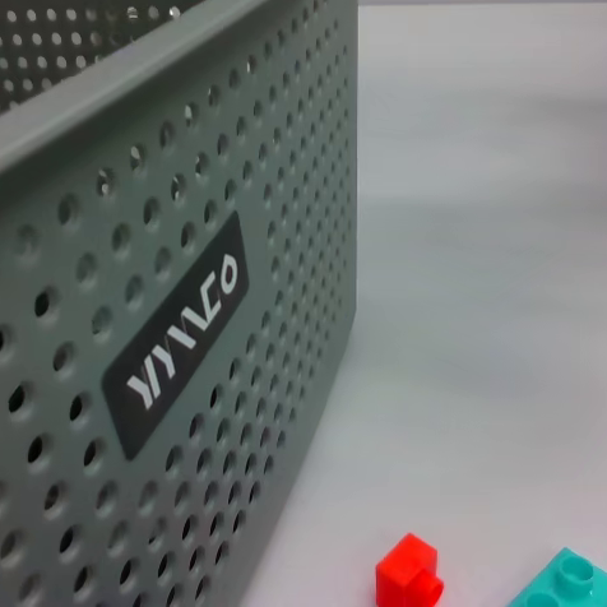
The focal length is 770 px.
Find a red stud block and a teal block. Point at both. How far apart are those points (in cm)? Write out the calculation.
Red stud block: at (407, 582), depth ≈ 20.6 cm
Teal block: at (569, 582), depth ≈ 20.5 cm
Offset in the image plane ≈ 4.2 cm
Depth offset = 20.6 - 20.5 = 0.1 cm
Total distance = √(offset in the image plane² + depth offset²) = √(4.2² + 0.1²) = 4.2 cm
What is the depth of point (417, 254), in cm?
37.4
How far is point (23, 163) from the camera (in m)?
0.106
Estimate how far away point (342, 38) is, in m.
0.238
